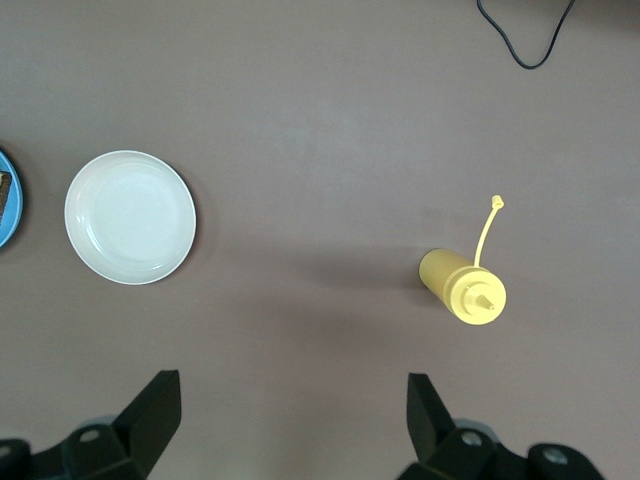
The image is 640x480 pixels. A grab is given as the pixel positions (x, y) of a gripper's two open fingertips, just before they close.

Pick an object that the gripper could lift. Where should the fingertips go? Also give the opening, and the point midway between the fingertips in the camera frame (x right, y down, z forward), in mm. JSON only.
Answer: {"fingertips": [[441, 307], [498, 272]], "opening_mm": 74, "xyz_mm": [166, 55, 434]}

